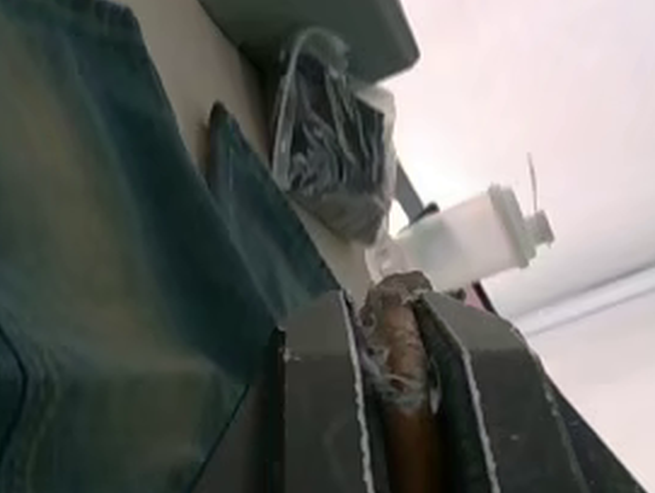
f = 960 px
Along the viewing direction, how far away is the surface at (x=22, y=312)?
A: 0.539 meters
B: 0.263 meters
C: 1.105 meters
B
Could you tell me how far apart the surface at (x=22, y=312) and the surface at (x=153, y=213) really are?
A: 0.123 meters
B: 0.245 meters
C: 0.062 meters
A
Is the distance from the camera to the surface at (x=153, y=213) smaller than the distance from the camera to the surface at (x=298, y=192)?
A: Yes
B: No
A
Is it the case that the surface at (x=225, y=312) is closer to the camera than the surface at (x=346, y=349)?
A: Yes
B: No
B
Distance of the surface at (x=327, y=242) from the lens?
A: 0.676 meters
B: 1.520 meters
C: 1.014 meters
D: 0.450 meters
A
